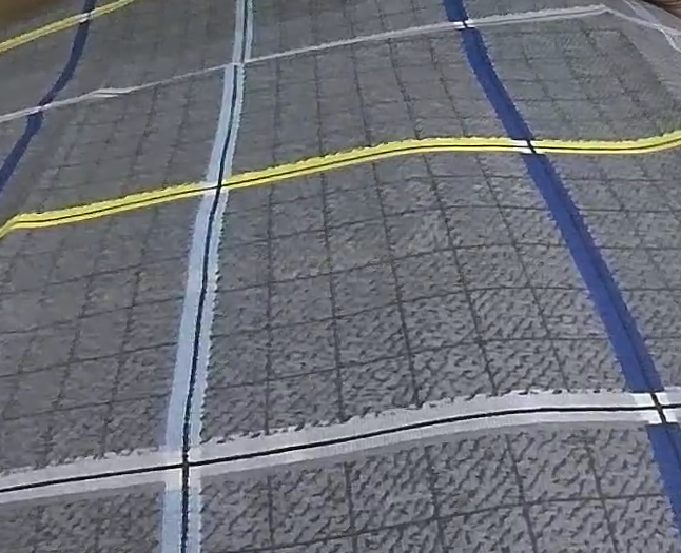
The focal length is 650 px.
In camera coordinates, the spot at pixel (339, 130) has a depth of 23.0 cm.
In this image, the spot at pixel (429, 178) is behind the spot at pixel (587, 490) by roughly 8.6 cm.
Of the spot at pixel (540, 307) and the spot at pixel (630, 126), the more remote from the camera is the spot at pixel (630, 126).
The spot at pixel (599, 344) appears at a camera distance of 14.1 cm.
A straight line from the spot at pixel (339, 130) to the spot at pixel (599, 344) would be 12.7 cm long.
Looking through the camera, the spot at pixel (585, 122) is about 22.0 cm away.
